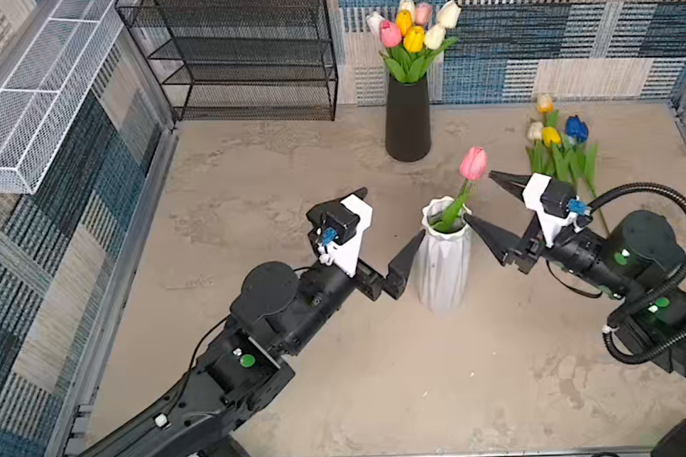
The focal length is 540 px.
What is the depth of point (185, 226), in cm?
104.3
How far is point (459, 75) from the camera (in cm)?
122.0
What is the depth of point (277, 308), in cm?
51.8
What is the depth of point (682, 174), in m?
1.14
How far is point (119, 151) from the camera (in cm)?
107.3
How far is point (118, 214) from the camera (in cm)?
105.9
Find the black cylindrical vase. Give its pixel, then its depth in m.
(407, 128), 1.124 m
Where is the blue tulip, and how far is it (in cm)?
(576, 128), 113.6 cm
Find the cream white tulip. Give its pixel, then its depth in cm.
(449, 12), 93.1 cm
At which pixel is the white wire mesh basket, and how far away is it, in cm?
(86, 23), 89.1 cm
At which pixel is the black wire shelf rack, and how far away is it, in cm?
(227, 40), 113.1 cm
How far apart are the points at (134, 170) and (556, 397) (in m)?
0.92
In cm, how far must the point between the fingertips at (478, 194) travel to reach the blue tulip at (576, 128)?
53.6
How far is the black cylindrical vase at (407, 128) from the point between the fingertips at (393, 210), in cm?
45.6
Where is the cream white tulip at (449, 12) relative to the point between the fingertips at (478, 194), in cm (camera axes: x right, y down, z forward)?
-1.7, -29.9, 24.8
